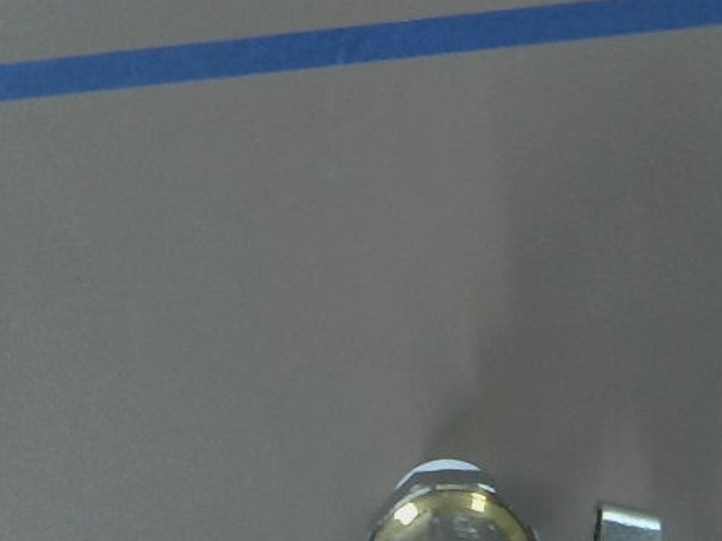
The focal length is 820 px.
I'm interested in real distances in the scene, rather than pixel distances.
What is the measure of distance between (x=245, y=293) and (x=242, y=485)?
5.4cm

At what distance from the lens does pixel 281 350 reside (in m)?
0.24

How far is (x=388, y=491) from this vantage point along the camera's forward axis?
0.765ft

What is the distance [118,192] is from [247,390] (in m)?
0.07

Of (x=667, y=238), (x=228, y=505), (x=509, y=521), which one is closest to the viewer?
(x=509, y=521)

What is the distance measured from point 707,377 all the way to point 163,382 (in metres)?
0.15

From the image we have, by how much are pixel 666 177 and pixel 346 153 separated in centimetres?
9.0

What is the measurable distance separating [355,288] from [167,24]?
9.2 centimetres

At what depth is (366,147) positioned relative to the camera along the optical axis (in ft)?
0.75

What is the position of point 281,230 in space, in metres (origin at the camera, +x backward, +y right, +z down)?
(-0.234, -0.022, -0.011)

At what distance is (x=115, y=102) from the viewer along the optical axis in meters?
0.24

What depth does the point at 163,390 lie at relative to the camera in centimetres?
24.1

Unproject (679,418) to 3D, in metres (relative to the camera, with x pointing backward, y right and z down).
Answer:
(-0.222, 0.089, 0.042)

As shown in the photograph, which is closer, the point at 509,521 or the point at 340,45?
the point at 509,521

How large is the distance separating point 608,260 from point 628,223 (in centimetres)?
1.2

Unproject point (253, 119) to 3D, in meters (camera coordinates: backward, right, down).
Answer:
(-0.233, -0.030, -0.043)

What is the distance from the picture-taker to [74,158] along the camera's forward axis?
0.24m

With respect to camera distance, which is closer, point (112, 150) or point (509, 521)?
point (509, 521)

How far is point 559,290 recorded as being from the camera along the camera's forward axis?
8.84 inches

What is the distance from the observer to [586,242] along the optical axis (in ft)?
0.73

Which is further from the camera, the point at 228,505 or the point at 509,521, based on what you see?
the point at 228,505

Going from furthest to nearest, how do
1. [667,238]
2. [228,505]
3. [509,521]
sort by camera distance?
[228,505] > [667,238] > [509,521]

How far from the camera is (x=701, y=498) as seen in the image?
0.22 meters
